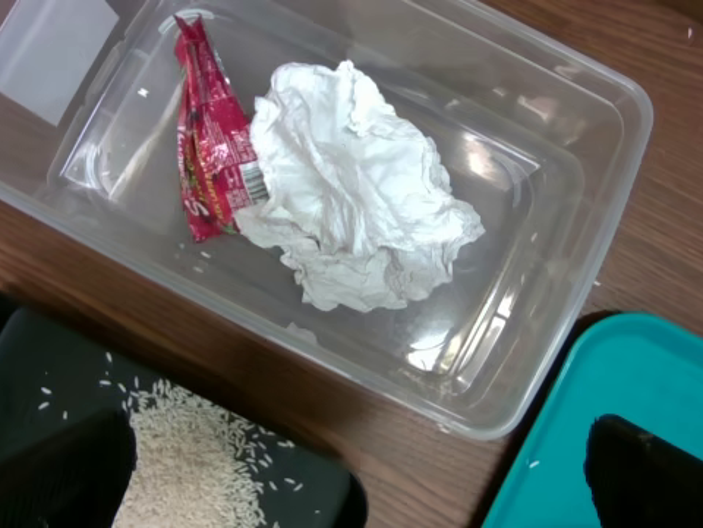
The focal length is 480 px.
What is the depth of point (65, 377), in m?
0.308
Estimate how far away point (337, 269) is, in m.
0.300
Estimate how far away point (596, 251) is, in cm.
21.9
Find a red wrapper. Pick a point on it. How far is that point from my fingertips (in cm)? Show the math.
Where the fingertips would meet: at (356, 433), depth ≈ 9.5 cm
Red wrapper: at (221, 176), depth ≈ 29.9 cm
Ahead = object depth - fingertip depth = 29.9 - 9.5 = 20.4 cm
Right of the fingertips ≈ -8.7 cm
Down from the fingertips ≈ -8.9 cm
Straight-line distance = √(ahead² + right² + down²) = √(20.4² + (-8.7)² + (-8.9)²) = 23.9 cm
